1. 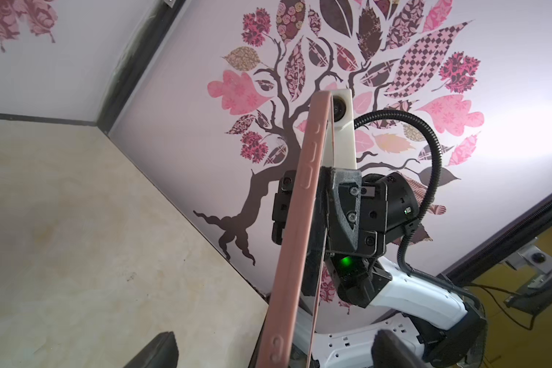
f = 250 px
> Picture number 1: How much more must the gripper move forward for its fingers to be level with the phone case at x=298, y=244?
1.9 centimetres
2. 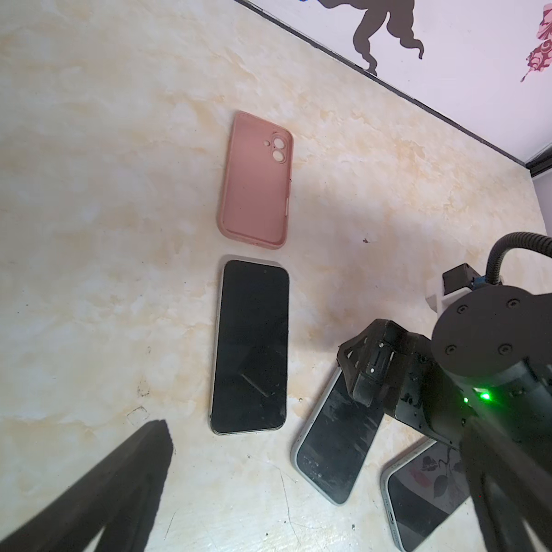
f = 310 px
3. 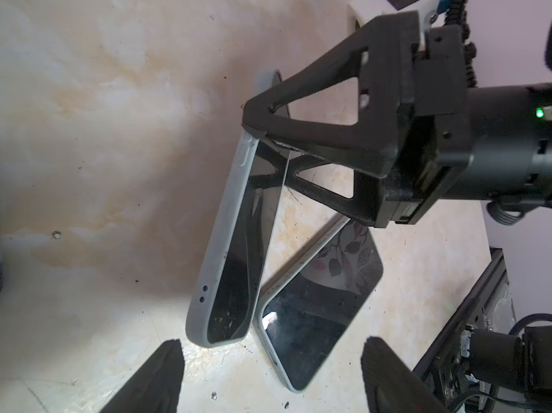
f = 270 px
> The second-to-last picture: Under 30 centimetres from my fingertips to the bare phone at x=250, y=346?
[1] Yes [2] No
1
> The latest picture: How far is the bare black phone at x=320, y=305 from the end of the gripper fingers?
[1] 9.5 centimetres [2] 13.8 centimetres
2
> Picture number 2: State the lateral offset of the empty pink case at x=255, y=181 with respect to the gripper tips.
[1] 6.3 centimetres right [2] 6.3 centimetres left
2
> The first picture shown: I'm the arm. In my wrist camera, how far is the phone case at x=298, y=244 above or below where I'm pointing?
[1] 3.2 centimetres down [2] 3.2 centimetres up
2
